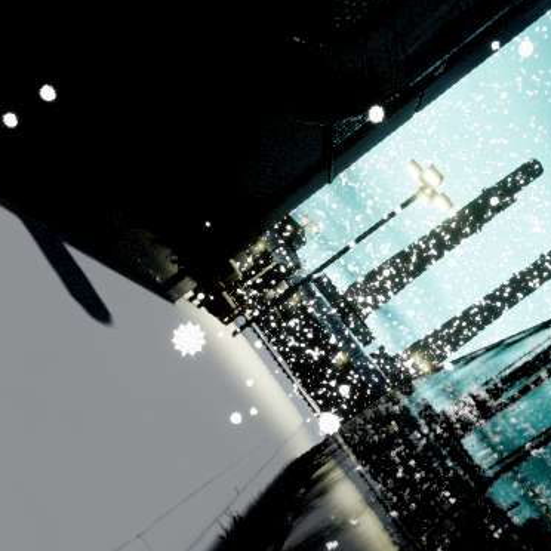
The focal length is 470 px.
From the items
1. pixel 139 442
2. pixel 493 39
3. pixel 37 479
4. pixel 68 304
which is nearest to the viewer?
pixel 37 479

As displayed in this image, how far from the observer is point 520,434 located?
5.63ft

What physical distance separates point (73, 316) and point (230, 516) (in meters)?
3.19

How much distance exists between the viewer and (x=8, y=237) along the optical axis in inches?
203

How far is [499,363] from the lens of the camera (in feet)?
12.9

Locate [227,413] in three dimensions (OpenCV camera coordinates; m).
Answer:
(-0.94, 2.68, 8.71)

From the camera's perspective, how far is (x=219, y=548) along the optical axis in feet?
15.5

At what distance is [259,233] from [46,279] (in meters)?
7.07

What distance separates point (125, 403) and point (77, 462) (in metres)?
1.58

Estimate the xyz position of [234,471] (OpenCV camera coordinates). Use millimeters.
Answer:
(-594, 2829, 6395)

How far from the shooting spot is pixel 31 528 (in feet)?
7.80

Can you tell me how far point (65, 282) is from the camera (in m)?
5.77

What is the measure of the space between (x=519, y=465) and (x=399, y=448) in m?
1.86

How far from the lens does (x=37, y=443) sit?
295 centimetres

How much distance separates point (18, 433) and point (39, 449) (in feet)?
0.60

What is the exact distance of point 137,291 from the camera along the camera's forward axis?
9.11 meters

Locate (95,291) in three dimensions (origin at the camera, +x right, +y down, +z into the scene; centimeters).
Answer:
(-261, 26, 667)

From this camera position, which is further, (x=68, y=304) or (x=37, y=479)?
(x=68, y=304)

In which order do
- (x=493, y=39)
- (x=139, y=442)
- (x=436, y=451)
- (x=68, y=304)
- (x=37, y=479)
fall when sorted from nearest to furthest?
(x=436, y=451) → (x=37, y=479) → (x=139, y=442) → (x=68, y=304) → (x=493, y=39)

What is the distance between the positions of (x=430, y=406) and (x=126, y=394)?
10.2 ft

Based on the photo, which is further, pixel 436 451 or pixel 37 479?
pixel 37 479

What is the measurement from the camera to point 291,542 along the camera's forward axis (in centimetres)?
248
